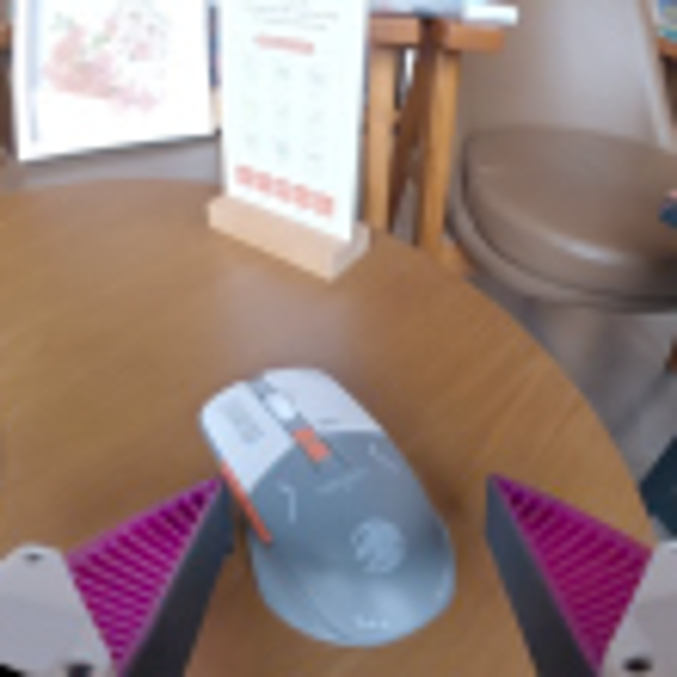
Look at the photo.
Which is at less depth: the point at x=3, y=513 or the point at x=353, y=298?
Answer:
The point at x=3, y=513.
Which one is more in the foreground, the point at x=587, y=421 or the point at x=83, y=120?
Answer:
The point at x=587, y=421.
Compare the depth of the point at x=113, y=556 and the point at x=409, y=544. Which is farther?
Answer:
The point at x=409, y=544.
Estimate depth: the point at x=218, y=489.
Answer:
148 mm.
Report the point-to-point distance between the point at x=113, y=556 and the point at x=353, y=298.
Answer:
222 mm.
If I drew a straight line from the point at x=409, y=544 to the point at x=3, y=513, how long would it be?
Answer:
168 mm.
